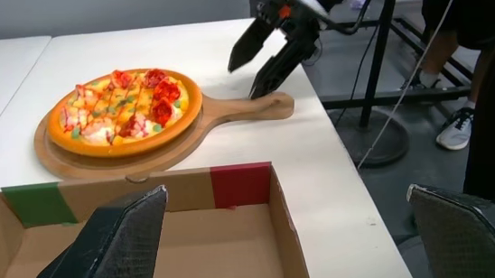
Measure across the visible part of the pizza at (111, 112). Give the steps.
Actual span ≈ 15.2 cm
Opposite edges: (49, 132), (188, 89)
Apparent span = √((188 - 49)² + (132 - 89)²) = 145 px
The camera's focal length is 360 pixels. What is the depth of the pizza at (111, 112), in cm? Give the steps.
Distance from the camera = focal length × actual span / apparent span = 360 × 15.2 / 145 = 37.7 cm
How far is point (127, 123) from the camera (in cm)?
36.0
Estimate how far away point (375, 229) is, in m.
0.30
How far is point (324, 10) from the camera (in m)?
0.37
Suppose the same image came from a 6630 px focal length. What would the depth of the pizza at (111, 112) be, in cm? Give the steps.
Distance from the camera = focal length × actual span / apparent span = 6630 × 15.2 / 145 = 695.0 cm
